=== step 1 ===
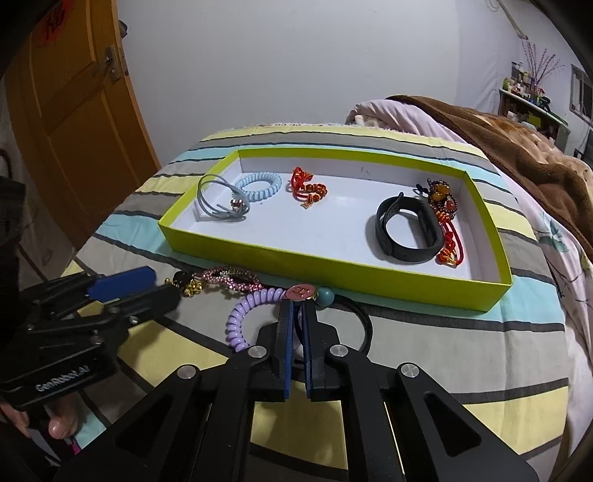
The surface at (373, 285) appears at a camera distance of 138 millimeters.
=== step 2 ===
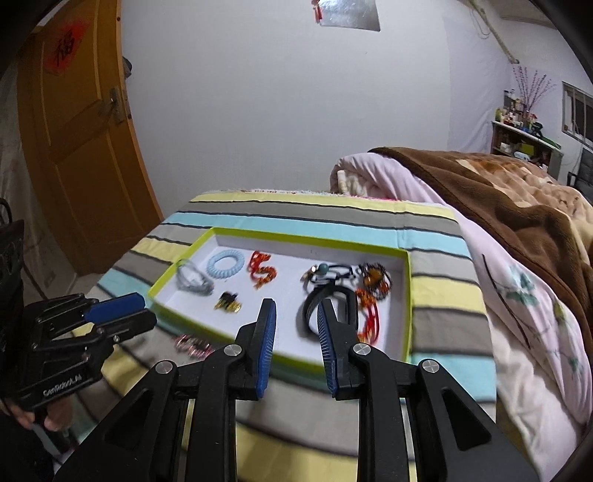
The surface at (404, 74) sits 1031 millimeters from the camera.
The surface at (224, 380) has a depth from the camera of 62 millimeters.
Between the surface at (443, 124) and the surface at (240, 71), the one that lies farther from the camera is the surface at (443, 124).
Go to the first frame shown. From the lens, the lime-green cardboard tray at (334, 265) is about 135 millimeters away.
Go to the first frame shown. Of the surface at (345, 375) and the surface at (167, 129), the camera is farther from the surface at (167, 129).
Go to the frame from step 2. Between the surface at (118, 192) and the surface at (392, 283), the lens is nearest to the surface at (392, 283).
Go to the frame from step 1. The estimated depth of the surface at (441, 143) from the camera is 307 millimeters.
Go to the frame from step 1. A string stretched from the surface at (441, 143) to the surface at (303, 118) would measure 1066 millimeters.
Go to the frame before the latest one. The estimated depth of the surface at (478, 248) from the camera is 150 millimeters.
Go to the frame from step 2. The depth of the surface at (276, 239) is 304 millimeters.
